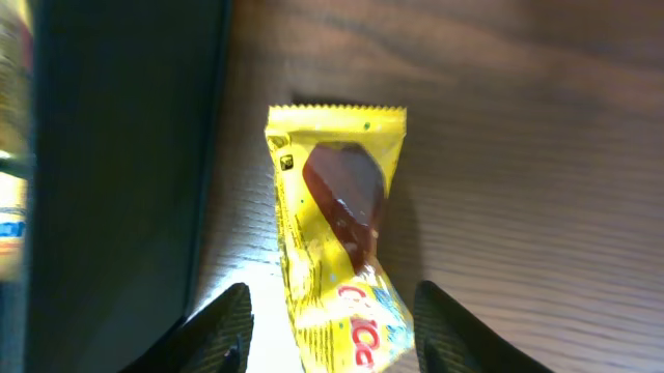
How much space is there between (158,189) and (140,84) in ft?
0.114

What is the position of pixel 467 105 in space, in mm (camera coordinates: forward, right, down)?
(135, 56, -32)

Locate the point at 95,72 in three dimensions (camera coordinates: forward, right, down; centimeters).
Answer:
(7.6, -5.3, -2.6)

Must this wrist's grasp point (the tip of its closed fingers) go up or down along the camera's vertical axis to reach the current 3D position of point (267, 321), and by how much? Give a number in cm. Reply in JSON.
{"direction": "down", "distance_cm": 2.7}

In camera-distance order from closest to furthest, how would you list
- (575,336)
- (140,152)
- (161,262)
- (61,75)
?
(61,75)
(140,152)
(161,262)
(575,336)

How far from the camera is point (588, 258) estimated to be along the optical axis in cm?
13.8

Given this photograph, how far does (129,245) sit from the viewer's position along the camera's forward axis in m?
0.100

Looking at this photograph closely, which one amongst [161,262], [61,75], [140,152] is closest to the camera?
[61,75]

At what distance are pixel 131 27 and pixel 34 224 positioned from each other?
0.051m

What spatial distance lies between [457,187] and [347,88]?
61mm

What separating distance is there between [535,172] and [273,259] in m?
0.115

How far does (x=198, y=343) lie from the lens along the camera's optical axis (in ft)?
0.211

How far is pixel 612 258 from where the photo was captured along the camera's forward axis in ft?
0.451

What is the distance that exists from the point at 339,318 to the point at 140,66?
0.099 m

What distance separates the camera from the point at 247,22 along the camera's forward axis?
0.451ft

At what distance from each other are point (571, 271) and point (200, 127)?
0.163 metres

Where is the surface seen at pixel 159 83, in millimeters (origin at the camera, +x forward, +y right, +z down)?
(101, -51, -31)

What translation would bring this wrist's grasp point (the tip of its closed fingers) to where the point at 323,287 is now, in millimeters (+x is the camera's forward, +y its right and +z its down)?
(21, -2, 0)

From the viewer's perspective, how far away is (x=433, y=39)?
0.133 meters

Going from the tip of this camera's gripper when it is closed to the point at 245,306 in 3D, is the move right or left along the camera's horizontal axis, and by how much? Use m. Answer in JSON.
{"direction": "left", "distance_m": 0.023}

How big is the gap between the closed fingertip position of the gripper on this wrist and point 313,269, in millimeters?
23

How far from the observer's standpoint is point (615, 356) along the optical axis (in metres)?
0.142

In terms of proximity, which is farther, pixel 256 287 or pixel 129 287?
pixel 256 287

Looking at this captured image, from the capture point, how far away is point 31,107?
63mm

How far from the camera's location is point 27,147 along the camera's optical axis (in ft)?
0.212

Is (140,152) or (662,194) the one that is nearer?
(140,152)

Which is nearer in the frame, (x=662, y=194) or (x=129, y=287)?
(x=129, y=287)
